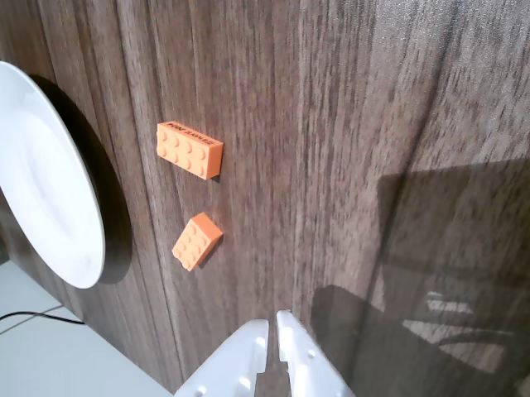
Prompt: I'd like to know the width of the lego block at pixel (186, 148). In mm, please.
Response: 19

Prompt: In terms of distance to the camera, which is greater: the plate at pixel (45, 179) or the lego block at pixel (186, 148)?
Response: plate

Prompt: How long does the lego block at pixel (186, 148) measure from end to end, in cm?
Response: 3.5

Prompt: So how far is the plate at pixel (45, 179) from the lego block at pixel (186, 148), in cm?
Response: 22.9

